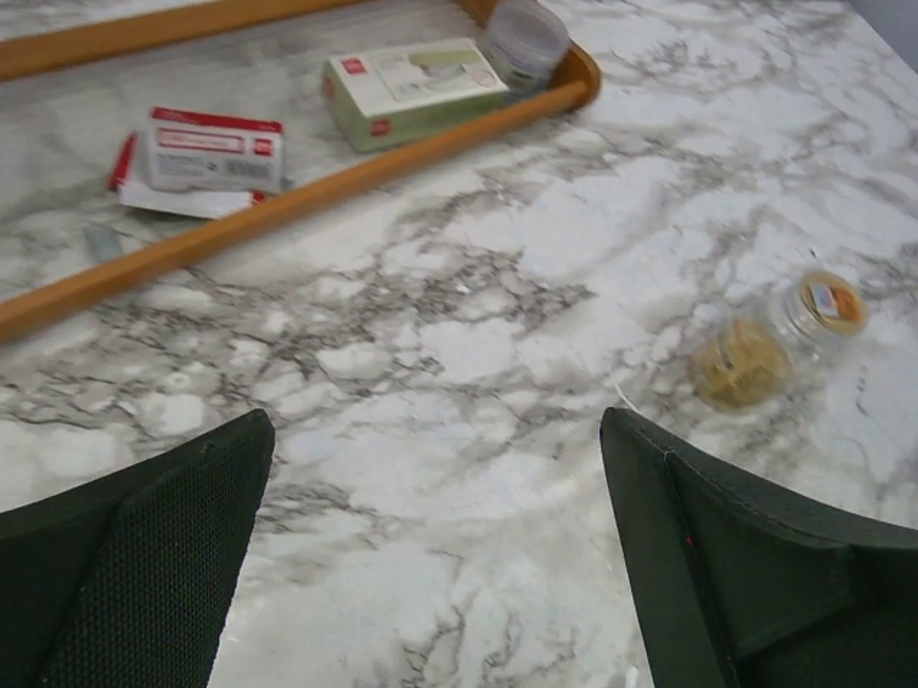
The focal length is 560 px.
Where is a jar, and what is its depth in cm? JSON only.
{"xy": [760, 351], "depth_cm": 30.4}
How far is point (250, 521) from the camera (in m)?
0.132
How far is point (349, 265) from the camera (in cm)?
33.7
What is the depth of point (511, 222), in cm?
38.3
